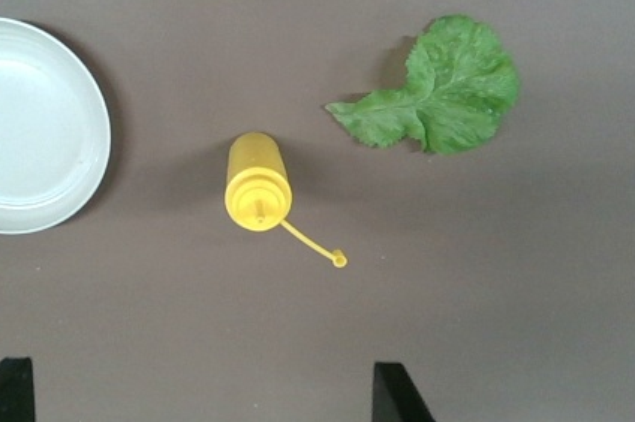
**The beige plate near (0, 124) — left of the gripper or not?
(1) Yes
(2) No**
(1) Yes

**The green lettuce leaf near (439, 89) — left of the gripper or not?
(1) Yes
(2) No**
(2) No

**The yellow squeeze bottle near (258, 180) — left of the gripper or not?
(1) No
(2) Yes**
(1) No

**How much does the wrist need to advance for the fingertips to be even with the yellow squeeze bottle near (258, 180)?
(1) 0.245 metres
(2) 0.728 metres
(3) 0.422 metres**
(1) 0.245 metres

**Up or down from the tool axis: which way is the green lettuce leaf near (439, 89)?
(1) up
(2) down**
(1) up

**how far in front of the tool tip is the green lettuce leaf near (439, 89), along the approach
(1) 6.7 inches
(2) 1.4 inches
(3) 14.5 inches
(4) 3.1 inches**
(3) 14.5 inches

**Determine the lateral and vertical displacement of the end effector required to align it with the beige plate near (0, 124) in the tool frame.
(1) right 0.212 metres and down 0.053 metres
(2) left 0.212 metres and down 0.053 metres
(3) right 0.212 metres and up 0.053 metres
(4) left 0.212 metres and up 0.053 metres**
(4) left 0.212 metres and up 0.053 metres

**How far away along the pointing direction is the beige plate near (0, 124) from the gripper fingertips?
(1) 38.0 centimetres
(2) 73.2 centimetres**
(1) 38.0 centimetres

